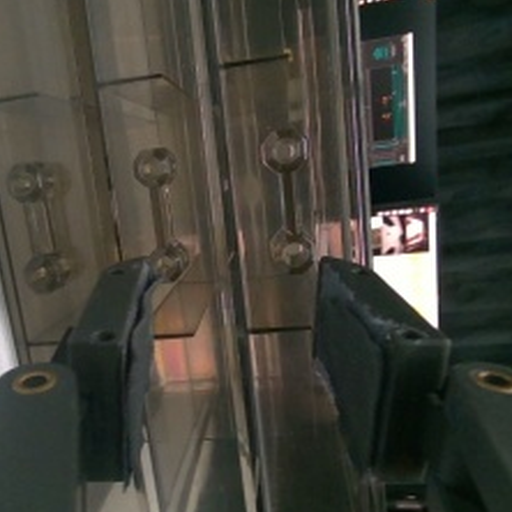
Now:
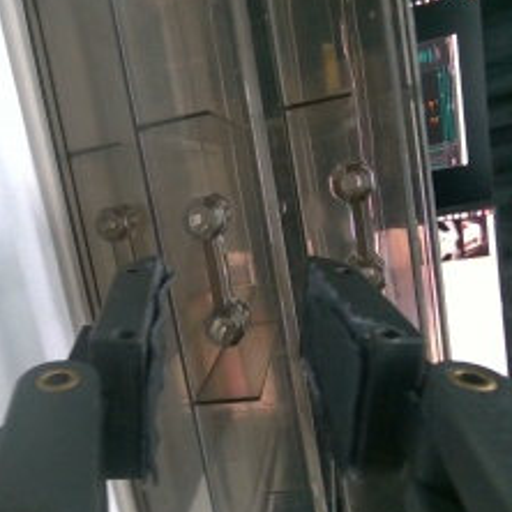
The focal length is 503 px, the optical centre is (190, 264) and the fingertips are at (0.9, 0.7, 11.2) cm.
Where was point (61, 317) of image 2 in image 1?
out of view
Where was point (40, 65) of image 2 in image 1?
out of view
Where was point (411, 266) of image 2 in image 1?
[342, 245]
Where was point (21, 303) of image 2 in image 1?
out of view
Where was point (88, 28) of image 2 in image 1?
out of view
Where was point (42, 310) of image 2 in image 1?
out of view
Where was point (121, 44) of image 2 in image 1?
out of view
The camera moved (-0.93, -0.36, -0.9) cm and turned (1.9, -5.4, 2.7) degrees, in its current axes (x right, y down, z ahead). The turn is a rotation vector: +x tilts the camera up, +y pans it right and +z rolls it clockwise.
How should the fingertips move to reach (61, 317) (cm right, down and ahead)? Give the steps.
Same point in image 1: out of view, so can't triangulate
Depth by eye ≈ 14.3 cm
Right of the camera = (x - centre x) × depth / focal length = (61 - 190) × 14.3 / 503 = -3.7 cm
Down from the camera = (y - centre y) × depth / focal length = (317 - 264) × 14.3 / 503 = 1.5 cm
From the fingertips = (right, down, depth) - fingertips = (-3.7, 1.5, 14.3) - (0.9, 0.7, 11.2) = (-4.6, 0.8, 3.1) cm
If I closed now, would that point be between the fingertips? no
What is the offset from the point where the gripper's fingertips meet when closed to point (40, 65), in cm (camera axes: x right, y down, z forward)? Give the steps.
Same point in image 1: out of view, so can't triangulate
Depth by eye ≈ 14.7 cm
Right of the camera = (x - centre x) × depth / focal length = (40 - 190) × 14.7 / 503 = -4.4 cm
Down from the camera = (y - centre y) × depth / focal length = (65 - 264) × 14.7 / 503 = -5.8 cm
From the fingertips = (right, down, depth) - fingertips = (-4.4, -5.8, 14.7) - (0.9, 0.7, 11.2) = (-5.3, -6.5, 3.5) cm
If I closed now, would that point be between the fingertips? no
